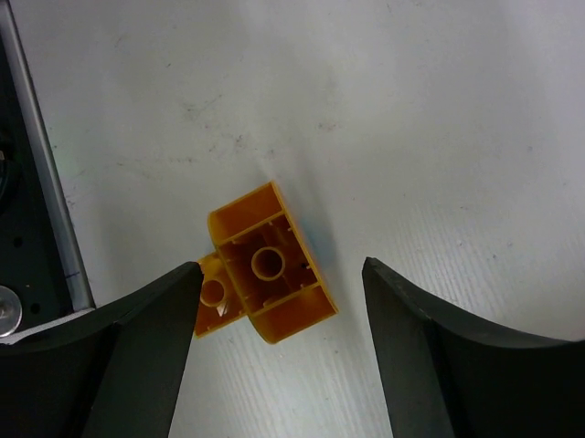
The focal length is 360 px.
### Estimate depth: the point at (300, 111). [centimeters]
20.1 centimeters

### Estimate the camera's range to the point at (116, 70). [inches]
8.5 inches

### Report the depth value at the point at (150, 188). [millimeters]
209 millimeters

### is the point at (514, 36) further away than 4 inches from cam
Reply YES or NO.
YES

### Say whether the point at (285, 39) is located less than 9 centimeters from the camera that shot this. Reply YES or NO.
NO

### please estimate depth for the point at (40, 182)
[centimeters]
21.5 centimeters

